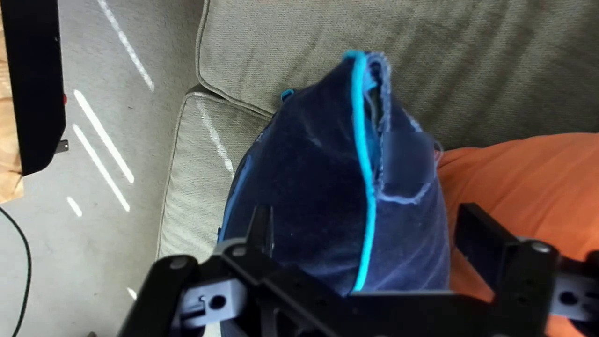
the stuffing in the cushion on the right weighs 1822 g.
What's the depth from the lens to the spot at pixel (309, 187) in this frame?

around 0.158 m

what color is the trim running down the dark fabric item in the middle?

bright light blue

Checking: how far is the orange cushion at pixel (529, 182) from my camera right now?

around 0.271 m

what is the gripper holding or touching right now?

seems to be at the dark blue fabric item, no clear grip visible

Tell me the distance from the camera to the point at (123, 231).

around 1.346 m

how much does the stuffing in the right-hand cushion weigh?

the stuffing in that cushion weighs 1822 g.

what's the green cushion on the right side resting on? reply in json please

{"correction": "the cushion on the right is orange, not green", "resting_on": "grey upholstered seat"}

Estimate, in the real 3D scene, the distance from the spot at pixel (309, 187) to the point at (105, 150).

around 1.295 m

